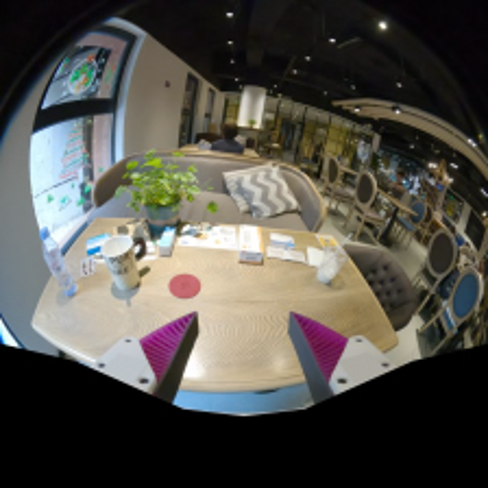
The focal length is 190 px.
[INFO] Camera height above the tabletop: 0.40 m
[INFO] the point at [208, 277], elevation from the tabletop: 0.00 m
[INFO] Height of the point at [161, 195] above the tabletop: 0.17 m
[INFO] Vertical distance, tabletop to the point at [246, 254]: 0.04 m
